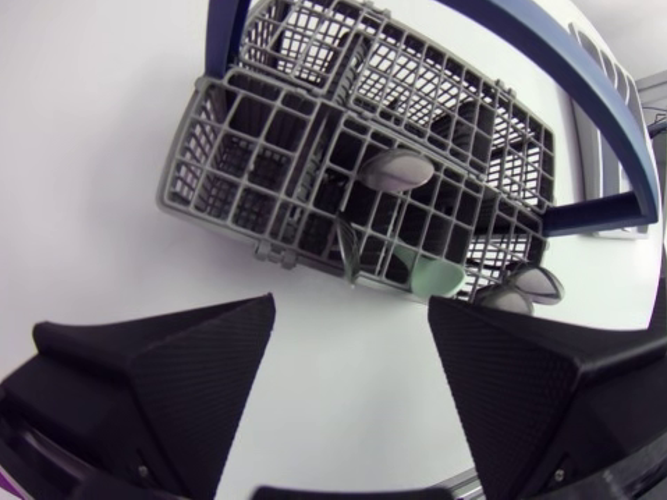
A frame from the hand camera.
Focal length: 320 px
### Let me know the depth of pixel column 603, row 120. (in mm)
63 millimeters

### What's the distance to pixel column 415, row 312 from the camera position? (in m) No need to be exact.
0.28 meters

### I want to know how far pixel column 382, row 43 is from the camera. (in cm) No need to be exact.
14 centimeters

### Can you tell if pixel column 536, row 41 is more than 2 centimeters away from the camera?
Yes

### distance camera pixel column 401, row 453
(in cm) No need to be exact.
29 centimeters

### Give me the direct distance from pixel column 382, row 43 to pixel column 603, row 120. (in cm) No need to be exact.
12 centimeters

